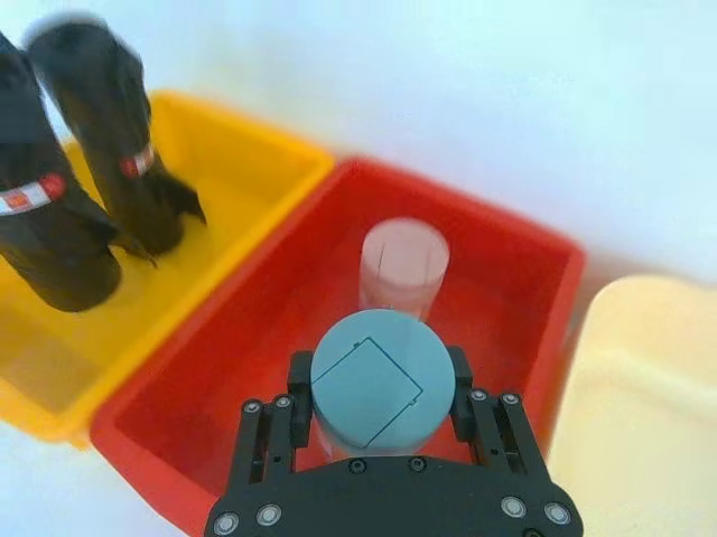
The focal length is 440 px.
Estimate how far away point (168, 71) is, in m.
0.382
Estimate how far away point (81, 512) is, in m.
0.239
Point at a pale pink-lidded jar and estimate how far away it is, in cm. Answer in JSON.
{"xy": [404, 263], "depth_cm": 24.9}
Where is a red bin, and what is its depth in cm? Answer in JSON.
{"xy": [514, 301], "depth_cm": 33.0}
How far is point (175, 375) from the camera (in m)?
0.226
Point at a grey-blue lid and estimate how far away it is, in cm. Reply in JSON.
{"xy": [381, 380], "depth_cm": 14.0}
